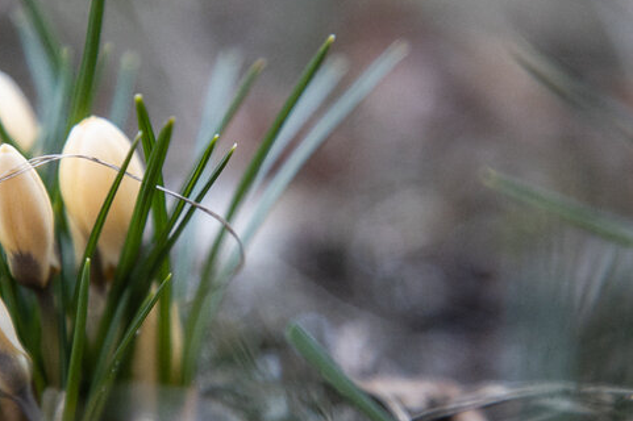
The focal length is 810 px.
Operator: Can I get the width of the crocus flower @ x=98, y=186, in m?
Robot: 0.017 m
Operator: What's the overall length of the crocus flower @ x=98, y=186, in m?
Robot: 0.032 m
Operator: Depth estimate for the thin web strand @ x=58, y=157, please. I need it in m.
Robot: 0.164 m
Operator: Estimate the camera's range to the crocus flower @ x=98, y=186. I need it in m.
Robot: 0.170 m
